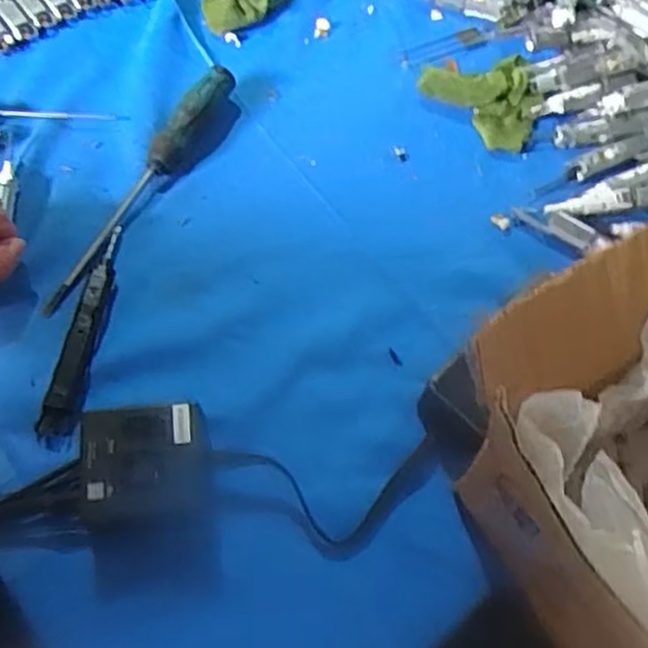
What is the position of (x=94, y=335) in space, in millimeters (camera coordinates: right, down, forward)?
(-164, 8, 517)

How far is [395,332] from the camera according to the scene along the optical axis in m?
0.541

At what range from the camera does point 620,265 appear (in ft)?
1.340

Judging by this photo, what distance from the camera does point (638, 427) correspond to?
50.8 centimetres

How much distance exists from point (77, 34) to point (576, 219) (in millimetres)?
459

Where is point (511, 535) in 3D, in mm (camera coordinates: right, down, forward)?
(112, 127, 439)

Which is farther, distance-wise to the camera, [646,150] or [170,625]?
[646,150]

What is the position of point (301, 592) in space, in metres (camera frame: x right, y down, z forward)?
(-0.014, 0.174, 0.468)

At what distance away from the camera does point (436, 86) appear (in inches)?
24.87

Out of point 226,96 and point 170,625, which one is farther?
point 226,96

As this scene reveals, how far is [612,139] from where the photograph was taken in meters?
0.619

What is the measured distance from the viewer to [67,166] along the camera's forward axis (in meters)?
0.587

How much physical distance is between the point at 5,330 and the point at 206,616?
249 mm

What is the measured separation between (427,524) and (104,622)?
0.717ft

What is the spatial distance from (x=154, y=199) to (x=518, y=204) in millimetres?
291

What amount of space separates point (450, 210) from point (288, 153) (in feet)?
0.468

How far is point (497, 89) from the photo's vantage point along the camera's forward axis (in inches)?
24.61

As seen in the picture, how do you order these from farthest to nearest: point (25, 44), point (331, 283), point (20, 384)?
point (25, 44) > point (331, 283) > point (20, 384)

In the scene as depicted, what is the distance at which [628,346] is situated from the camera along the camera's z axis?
1.423 feet

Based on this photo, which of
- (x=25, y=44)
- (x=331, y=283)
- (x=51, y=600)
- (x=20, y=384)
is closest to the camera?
(x=51, y=600)

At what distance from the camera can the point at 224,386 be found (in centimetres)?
51.5

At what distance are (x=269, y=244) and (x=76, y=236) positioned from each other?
0.147 meters
